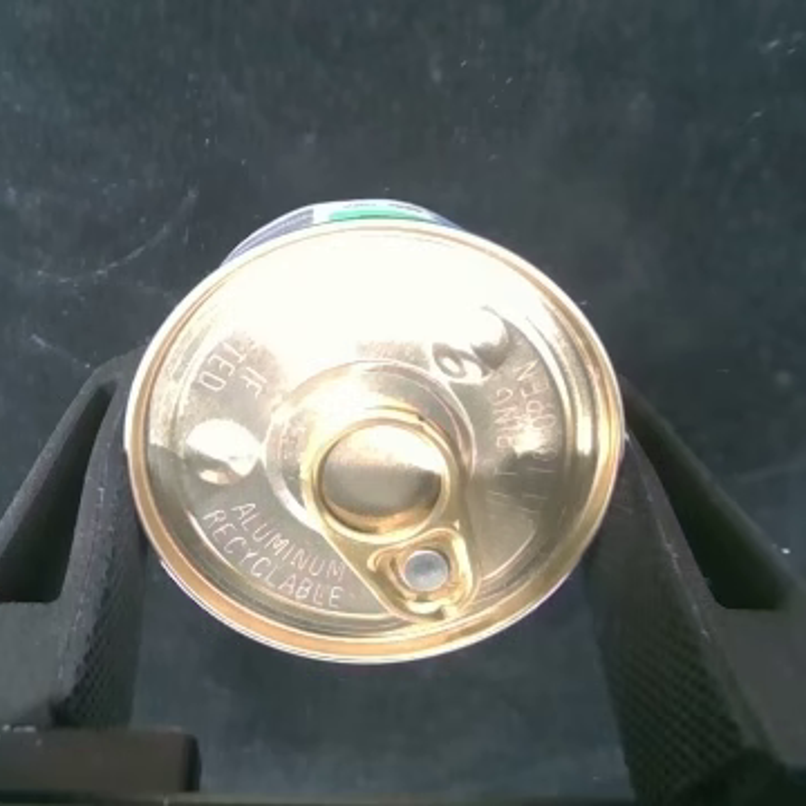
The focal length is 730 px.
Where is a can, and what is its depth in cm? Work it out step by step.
Pixel: (379, 422)
Edges: (160, 333), (584, 545)
Size in the image = √((584 − 160)² + (545 − 333)²) = 474 px
Real size ≈ 6.2 cm
Distance = focal length × real size ÷ size in the image = 730 × 6.2 ÷ 474 = 9.5 cm
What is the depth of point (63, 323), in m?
0.128
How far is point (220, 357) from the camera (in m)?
0.092
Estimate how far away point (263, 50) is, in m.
0.110
